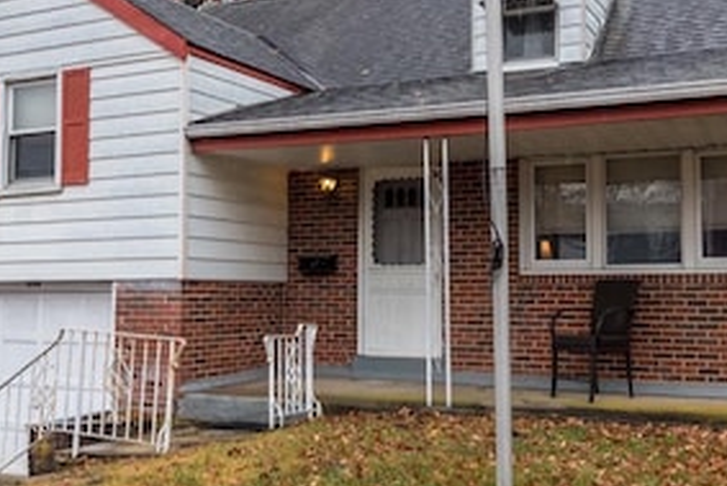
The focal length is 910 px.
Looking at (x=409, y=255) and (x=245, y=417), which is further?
(x=409, y=255)

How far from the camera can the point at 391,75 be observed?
10.6 m

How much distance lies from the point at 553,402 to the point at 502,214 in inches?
152

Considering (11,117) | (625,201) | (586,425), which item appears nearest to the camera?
(586,425)

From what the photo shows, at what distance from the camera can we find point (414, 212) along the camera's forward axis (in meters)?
10.3

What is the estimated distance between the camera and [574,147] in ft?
29.4

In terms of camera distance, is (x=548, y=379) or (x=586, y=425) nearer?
(x=586, y=425)

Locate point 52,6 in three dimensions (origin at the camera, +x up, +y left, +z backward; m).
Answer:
(2.69, 3.50, -10.40)

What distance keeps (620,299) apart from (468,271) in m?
1.68

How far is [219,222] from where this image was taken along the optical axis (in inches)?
388

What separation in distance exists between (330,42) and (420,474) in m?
7.31

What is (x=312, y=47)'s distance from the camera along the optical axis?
12085mm

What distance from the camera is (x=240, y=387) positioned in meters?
9.90

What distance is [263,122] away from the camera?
354 inches

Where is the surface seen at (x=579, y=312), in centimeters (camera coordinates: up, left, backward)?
(-69, -220, -918)

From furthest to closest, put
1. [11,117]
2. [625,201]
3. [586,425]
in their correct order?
[11,117], [625,201], [586,425]

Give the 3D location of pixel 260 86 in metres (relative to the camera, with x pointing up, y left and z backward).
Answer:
(1.82, 1.17, -10.53)

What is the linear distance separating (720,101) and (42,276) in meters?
7.39

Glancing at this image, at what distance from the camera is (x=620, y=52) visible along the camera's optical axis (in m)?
9.33

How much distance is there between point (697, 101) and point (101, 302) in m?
6.59

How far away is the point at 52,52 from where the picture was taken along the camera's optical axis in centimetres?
1040

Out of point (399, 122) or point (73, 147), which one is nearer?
point (399, 122)

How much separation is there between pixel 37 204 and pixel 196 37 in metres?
2.61
